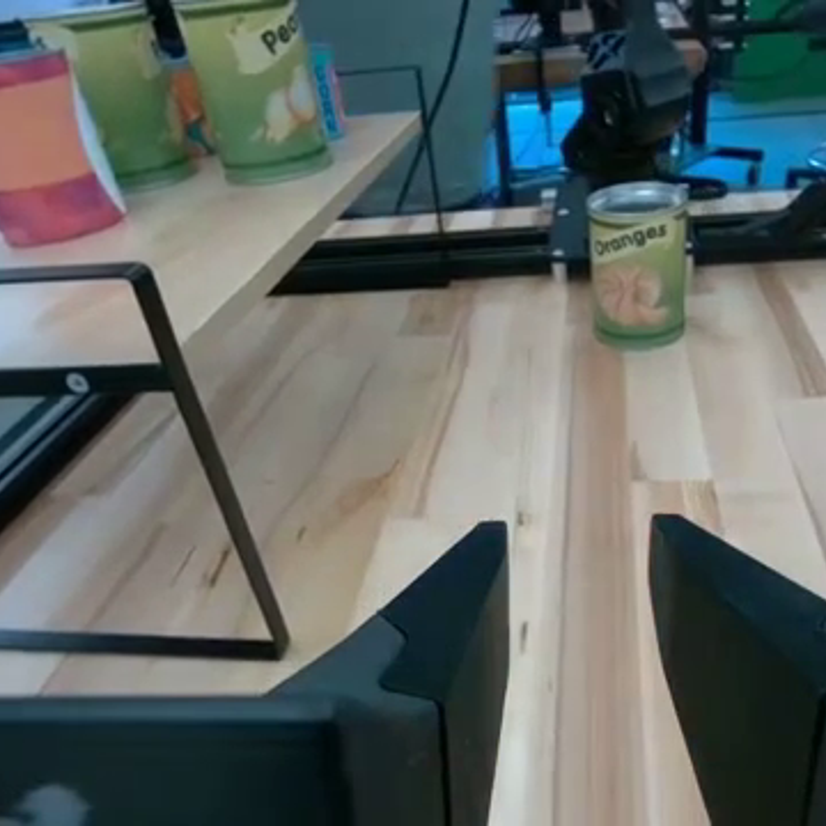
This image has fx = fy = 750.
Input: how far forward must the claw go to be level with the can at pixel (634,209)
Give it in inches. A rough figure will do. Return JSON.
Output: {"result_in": 16}
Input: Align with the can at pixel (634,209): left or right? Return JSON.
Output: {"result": "right"}
